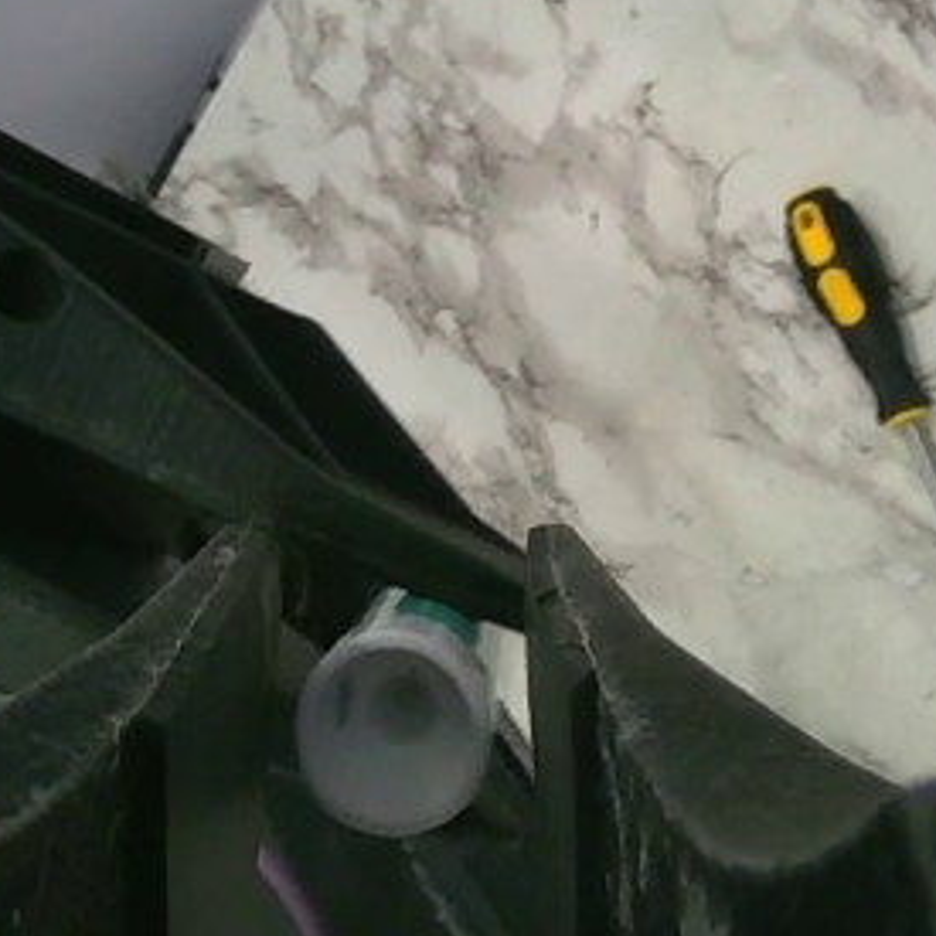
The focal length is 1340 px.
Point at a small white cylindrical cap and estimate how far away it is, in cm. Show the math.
Pixel: (399, 702)
Endpoints: (307, 687), (488, 748)
Size in the image = √((488 - 307)² + (748 - 687)²) = 191 px
Actual size ≈ 1.9 cm
Depth = focal length · actual size / size in the image = 1340 · 1.9 / 191 = 13.3 cm
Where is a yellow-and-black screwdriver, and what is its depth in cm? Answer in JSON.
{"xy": [838, 260], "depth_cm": 42.8}
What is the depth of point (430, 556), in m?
0.156
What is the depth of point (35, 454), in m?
0.164
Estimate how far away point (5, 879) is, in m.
0.057
